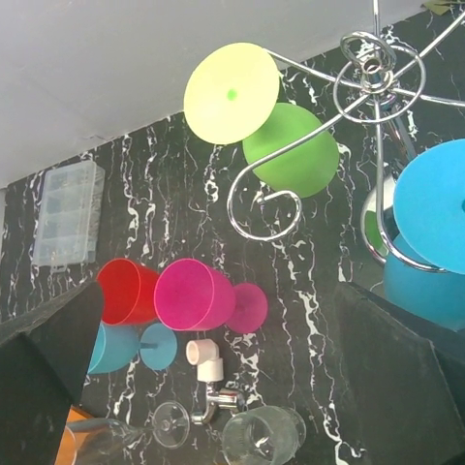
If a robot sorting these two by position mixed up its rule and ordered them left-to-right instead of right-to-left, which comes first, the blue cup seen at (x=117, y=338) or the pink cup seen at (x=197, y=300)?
The blue cup.

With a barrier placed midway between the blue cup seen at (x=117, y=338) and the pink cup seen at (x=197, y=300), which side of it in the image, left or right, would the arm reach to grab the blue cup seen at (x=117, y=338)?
Left.

